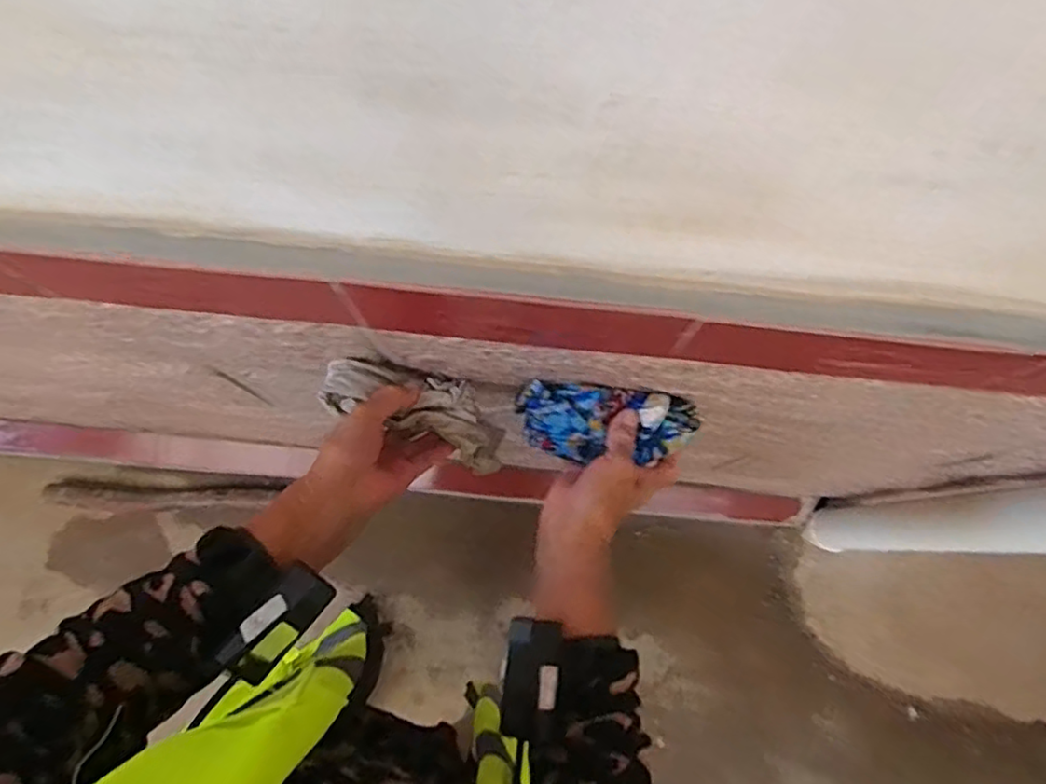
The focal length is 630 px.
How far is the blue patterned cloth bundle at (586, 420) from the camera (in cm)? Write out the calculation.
Edges: (514, 411), (699, 426)
Physical span ≈ 15.3 cm
Span in pixels = √((699 - 514)² + (426 - 411)²) = 186 px
Depth = focal length × physical span / span in pixels = 630 × 15.3 / 186 = 51.8 cm
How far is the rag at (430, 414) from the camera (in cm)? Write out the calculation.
Edges: (326, 365), (503, 439)
Physical span ≈ 16.1 cm
Span in pixels = √((503 - 326)² + (439 - 365)²) = 192 px
Depth = focal length × physical span / span in pixels = 630 × 16.1 / 192 = 52.8 cm
